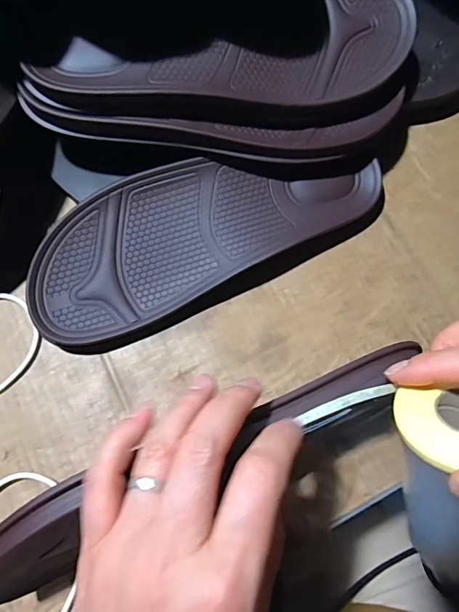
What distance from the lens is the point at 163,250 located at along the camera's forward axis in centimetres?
31.5

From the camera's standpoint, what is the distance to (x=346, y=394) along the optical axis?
224 mm

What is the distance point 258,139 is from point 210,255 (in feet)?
0.28

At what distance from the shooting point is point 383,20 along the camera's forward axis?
0.32 metres

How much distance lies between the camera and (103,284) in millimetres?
312

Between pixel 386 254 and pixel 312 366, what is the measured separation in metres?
0.10

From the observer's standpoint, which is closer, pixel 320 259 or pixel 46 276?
pixel 46 276

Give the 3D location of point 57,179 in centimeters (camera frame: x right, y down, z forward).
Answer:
(-13.0, -9.5, 33.2)

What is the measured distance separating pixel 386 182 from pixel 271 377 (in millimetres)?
185

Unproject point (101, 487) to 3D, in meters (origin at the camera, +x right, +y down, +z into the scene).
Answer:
(-0.052, 0.073, 0.177)

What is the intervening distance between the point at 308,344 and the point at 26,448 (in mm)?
205

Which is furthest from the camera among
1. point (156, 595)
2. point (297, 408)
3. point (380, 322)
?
point (380, 322)

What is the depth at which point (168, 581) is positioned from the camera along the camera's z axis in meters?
0.15

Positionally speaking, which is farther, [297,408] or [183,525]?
[297,408]

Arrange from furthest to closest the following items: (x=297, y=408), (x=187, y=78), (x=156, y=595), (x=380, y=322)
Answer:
(x=380, y=322) → (x=187, y=78) → (x=297, y=408) → (x=156, y=595)

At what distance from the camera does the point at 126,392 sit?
30.5cm

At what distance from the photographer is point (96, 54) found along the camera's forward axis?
285 mm

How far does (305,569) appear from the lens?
413mm

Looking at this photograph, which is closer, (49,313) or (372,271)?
(49,313)

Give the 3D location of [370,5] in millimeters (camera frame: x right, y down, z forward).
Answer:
(103, -218, 319)

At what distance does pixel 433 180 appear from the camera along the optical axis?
35.5cm

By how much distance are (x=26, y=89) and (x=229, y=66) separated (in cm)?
13.3

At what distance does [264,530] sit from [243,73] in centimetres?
27.4
